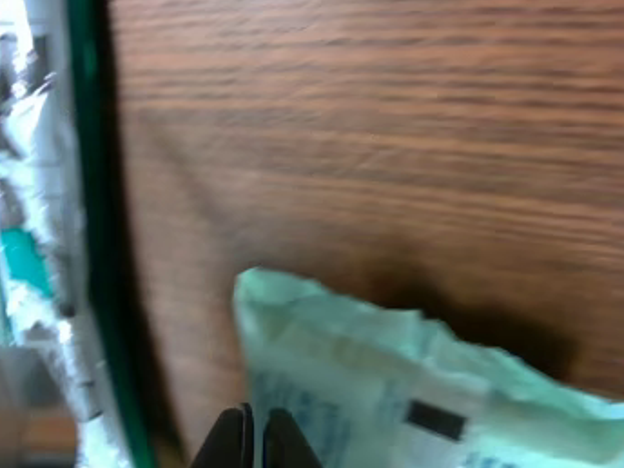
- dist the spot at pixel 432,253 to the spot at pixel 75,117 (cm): 10
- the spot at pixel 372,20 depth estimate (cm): 12
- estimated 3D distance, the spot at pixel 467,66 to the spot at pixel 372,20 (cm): 2
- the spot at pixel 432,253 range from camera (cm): 13
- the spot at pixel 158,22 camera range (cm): 15
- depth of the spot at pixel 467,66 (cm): 12
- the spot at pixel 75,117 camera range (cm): 16
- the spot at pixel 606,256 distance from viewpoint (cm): 12
